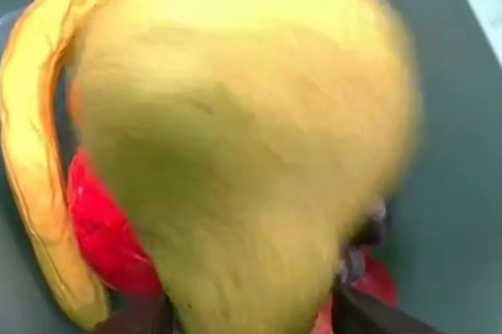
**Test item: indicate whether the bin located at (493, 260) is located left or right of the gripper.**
right

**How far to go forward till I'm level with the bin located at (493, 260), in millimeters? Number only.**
46

